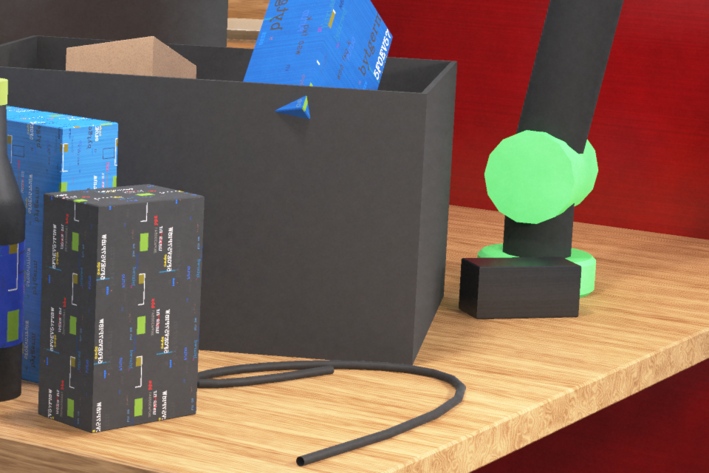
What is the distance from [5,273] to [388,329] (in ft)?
1.114

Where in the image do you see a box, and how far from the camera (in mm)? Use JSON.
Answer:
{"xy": [120, 306], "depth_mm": 1534}

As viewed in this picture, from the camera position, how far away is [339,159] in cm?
176.5

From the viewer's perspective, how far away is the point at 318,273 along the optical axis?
1.782 meters

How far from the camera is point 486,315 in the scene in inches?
77.98

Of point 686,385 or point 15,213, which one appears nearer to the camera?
point 15,213

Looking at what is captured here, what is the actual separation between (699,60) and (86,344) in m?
1.111

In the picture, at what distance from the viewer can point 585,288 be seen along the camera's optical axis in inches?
82.67

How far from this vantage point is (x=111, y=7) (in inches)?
100.51

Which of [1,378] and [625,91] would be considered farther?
[625,91]

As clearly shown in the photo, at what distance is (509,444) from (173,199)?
1.030 feet

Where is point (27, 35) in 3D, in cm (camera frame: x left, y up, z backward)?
(35.7, 22.0, -242.4)

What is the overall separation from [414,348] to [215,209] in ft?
0.645

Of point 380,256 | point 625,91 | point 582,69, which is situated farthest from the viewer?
point 625,91

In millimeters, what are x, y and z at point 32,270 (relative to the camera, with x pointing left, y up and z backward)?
(241, -26, -1658)

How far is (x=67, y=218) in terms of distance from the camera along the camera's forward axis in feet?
5.030

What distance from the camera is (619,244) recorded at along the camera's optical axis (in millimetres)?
2406

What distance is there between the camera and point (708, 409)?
8.180ft
